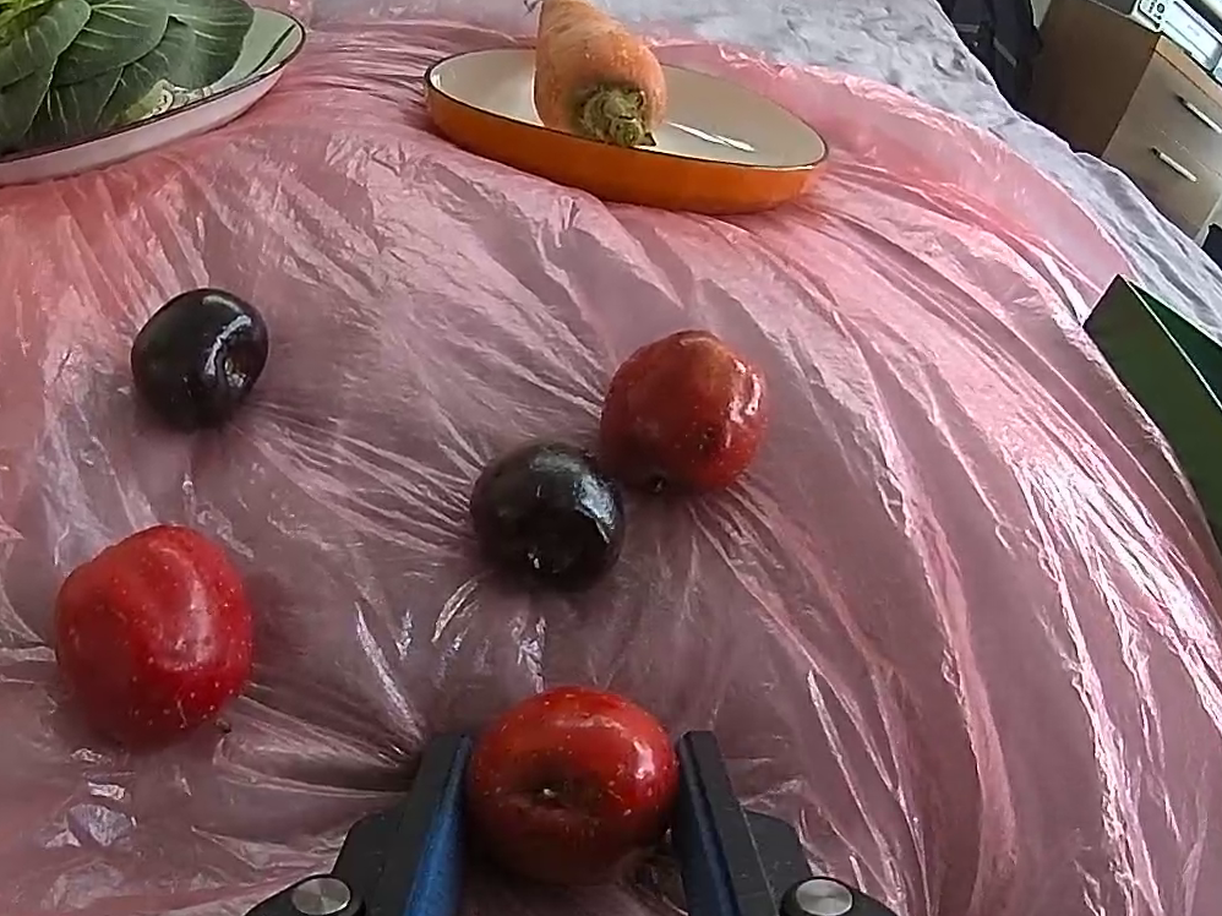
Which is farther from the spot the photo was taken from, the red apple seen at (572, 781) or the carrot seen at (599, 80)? I think the carrot.
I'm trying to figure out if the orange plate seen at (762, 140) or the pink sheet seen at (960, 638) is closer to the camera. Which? Going with the pink sheet.
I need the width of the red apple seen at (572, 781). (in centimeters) That'd be about 2.9 cm.
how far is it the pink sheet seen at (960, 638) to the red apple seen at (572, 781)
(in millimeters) About 85 mm apart.
